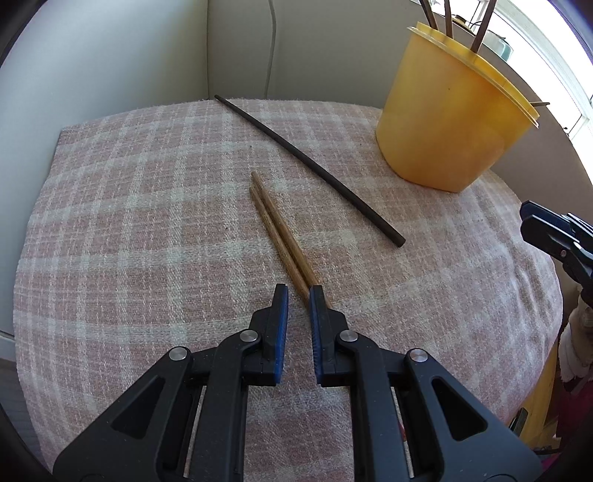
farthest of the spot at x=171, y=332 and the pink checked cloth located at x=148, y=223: The pink checked cloth located at x=148, y=223
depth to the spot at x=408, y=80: 14.4 cm
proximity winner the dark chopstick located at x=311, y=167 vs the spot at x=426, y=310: The spot at x=426, y=310
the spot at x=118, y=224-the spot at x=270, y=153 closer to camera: The spot at x=118, y=224
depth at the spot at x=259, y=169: 17.3 cm
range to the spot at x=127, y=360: 9.1 cm
